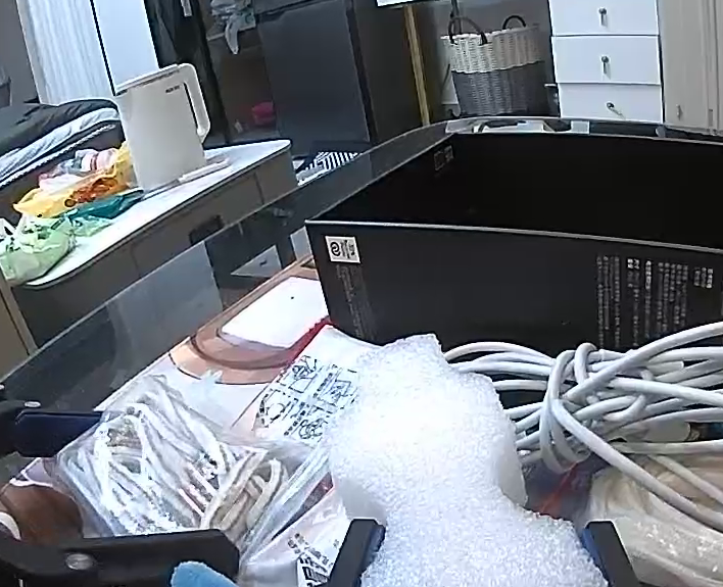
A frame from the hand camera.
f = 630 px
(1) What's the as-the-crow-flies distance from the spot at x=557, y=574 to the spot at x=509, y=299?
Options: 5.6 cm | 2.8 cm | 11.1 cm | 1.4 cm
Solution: 11.1 cm
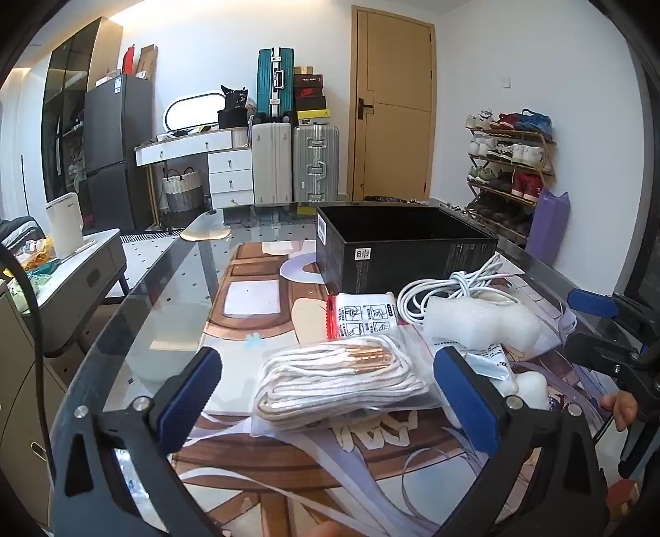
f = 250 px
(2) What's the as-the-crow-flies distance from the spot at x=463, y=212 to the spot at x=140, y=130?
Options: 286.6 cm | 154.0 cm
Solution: 286.6 cm
